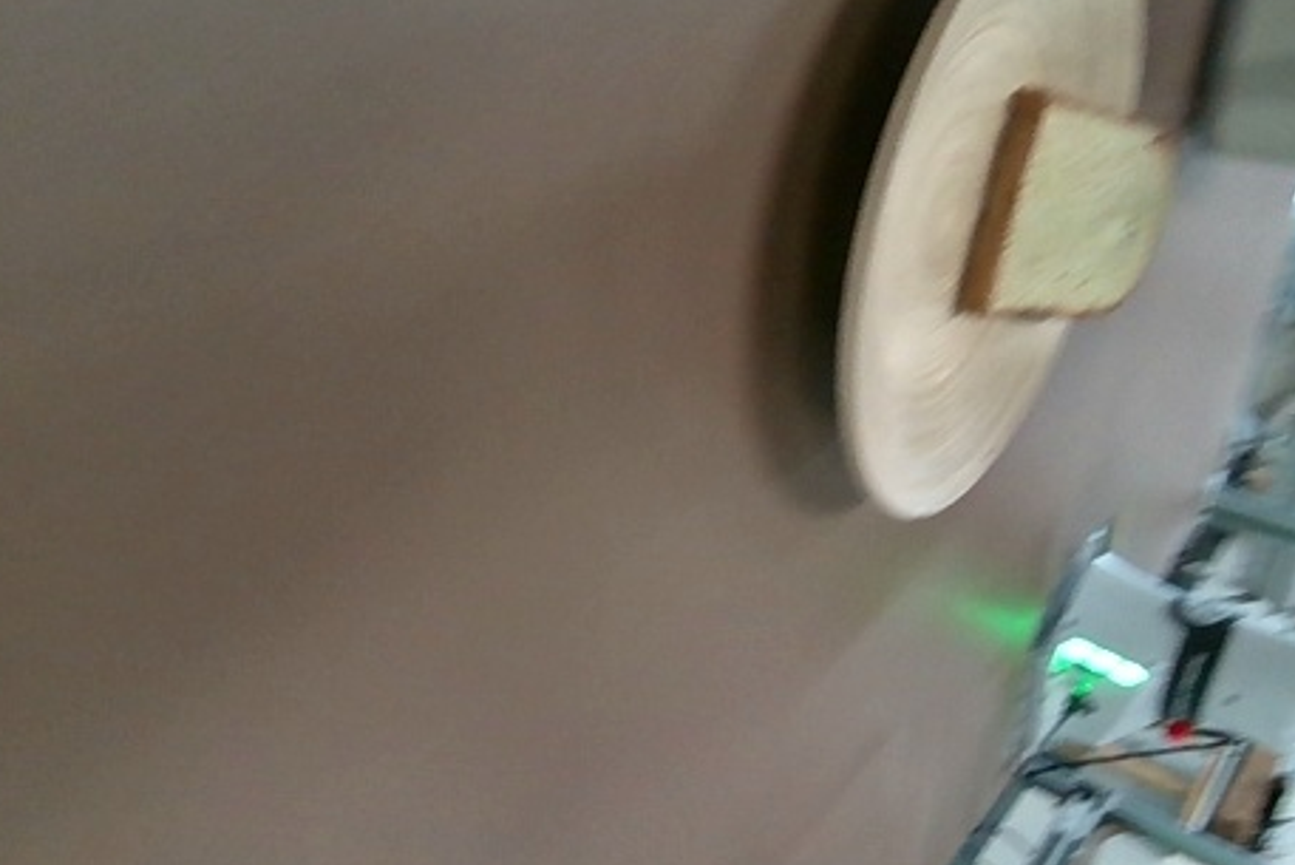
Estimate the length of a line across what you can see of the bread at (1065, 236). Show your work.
True size ≈ 10.7 cm
Endpoints: (1044, 315), (1099, 112)
Size in the image = √((1099 - 1044)² + (315 - 112)²) = 210 px
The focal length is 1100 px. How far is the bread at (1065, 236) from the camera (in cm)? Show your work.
Distance = focal length × true size / size in the image = 1100 × 10.7 / 210 = 56.0 cm
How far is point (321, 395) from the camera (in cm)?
30.3
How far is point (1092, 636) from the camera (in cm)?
103.6
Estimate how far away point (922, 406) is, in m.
0.560
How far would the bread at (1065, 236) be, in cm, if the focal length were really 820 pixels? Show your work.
Distance = focal length × true size / size in the image = 820 × 10.7 / 210 = 41.8 cm
